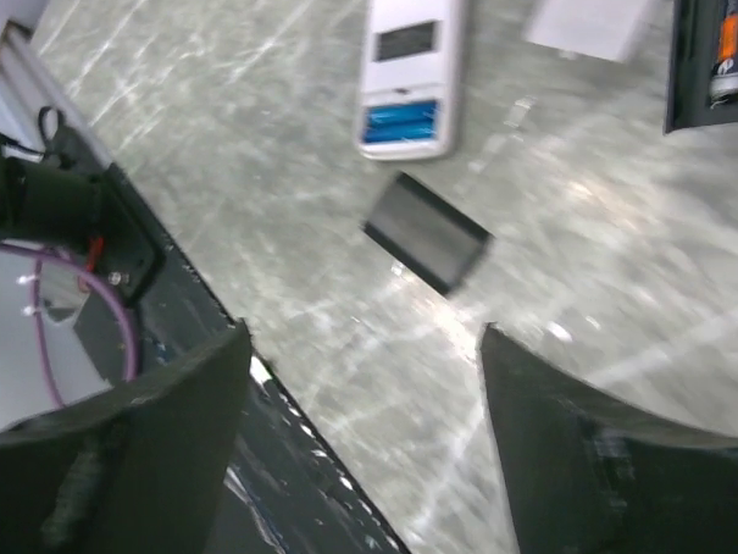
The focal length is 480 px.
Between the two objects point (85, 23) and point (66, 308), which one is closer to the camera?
point (66, 308)

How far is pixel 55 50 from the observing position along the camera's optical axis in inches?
19.07

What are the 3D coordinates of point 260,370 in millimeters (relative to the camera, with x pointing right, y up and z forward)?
(-68, -59, 304)

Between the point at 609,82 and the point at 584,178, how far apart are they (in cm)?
4.6

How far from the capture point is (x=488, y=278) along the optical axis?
0.236 meters

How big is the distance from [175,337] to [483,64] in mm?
270

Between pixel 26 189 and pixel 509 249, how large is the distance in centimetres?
33.6

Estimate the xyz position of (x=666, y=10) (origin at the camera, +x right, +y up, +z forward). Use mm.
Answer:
(131, 118, 207)

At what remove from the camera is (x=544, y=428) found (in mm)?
91

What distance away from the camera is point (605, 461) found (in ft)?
0.217

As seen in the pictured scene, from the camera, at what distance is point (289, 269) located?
0.989 ft

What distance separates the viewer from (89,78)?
44.6cm

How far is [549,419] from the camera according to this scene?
0.089 metres

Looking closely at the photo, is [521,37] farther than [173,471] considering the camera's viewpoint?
Yes

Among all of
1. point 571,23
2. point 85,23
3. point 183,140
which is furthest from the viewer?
point 85,23

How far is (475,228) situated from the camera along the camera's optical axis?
0.784ft

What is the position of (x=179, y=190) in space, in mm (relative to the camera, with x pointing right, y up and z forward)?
(-142, 65, 363)

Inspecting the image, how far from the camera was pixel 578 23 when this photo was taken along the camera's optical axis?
22.4cm

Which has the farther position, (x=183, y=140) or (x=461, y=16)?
(x=183, y=140)

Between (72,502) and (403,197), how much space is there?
0.694ft

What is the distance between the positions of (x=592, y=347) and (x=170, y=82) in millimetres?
362

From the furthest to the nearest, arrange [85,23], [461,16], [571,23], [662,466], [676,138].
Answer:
[85,23], [461,16], [571,23], [676,138], [662,466]

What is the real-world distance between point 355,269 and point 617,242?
136mm
